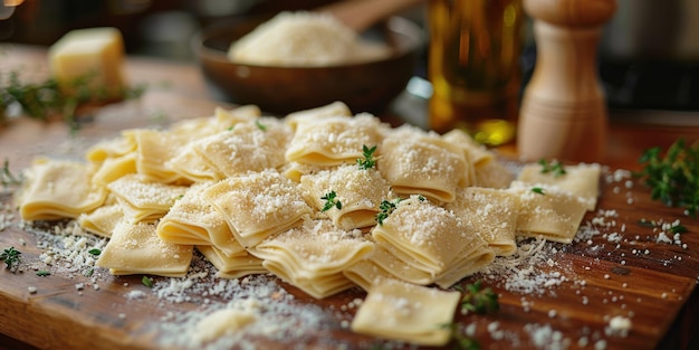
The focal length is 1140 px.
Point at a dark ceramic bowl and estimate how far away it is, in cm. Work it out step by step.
Pixel: (309, 79)
Opposite edges: (204, 73), (414, 68)
Span in the image = sqrt((414 - 204)**2 + (73 - 68)**2) = 210 px
Actual span ~ 14.2 cm
Distance = focal length * actual span / span in the image = 1140 * 14.2 / 210 = 77.1 cm
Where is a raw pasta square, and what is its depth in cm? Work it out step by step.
Pixel: (407, 313)
Opposite edges: (357, 311), (453, 314)
Span in the image = sqrt((453 - 357)**2 + (314 - 311)**2) = 96 px
Actual span ~ 4.4 cm
Distance = focal length * actual span / span in the image = 1140 * 4.4 / 96 = 52.2 cm
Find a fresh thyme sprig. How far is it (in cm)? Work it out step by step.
Pixel: (479, 299)
Opposite edges: (463, 295), (499, 304)
Span in the image = sqrt((499 - 463)**2 + (304 - 295)**2) = 37 px
Actual span ~ 1.7 cm
Distance = focal length * actual span / span in the image = 1140 * 1.7 / 37 = 52.4 cm
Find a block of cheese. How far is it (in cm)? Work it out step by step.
Pixel: (91, 59)
Opposite edges: (49, 50), (123, 65)
Span in the image = sqrt((123 - 49)**2 + (65 - 50)**2) = 76 px
Actual span ~ 5.5 cm
Distance = focal length * actual span / span in the image = 1140 * 5.5 / 76 = 82.5 cm
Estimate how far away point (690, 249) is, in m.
0.582
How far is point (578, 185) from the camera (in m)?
0.643
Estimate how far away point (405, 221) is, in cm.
56.2
